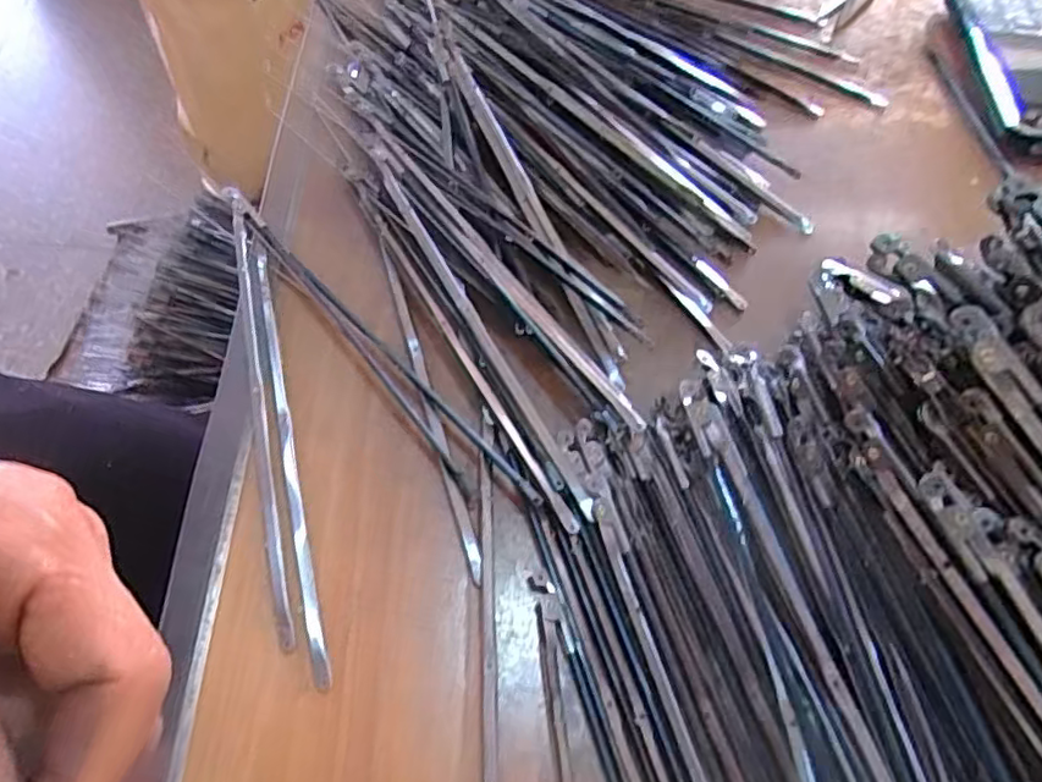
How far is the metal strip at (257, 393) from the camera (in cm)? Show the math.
Endpoints: (234, 189), (289, 652)
Actual span ≈ 17.2 cm
Apparent span = sqrt((289 - 234)^2 + (652 - 189)^2) = 466 px
Focal length ≈ 730 px
Depth = focal length * actual span / apparent span = 730 * 17.2 / 466 = 26.9 cm
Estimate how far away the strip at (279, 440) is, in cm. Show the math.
Endpoints: (238, 192), (317, 687)
Actual span ≈ 18.4 cm
Apparent span = sqrt((317 - 238)^2 + (687 - 192)^2) = 501 px
Depth = focal length * actual span / apparent span = 730 * 18.4 / 501 = 26.8 cm
